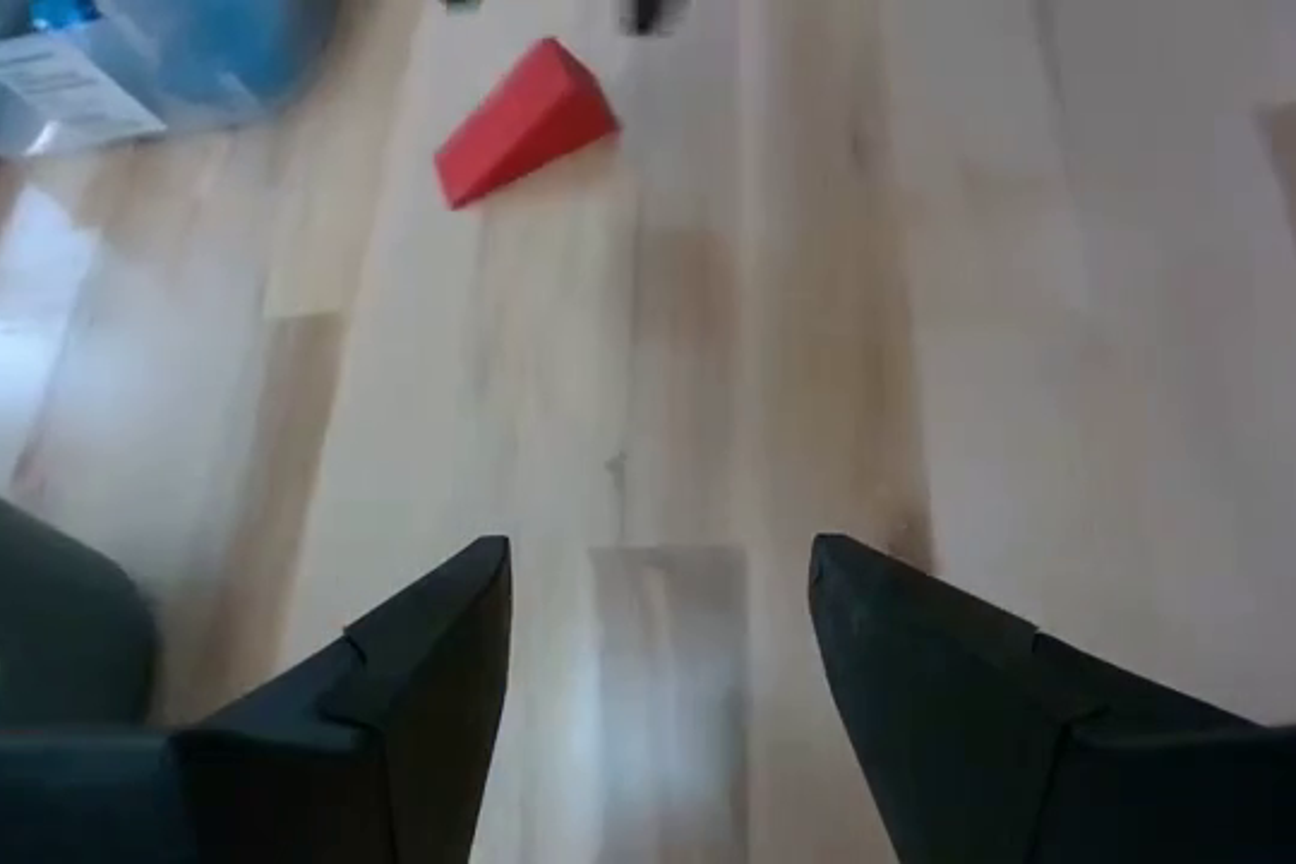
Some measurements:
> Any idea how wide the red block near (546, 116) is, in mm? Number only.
30
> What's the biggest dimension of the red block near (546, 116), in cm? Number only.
6.1
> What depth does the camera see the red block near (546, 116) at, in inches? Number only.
9.9
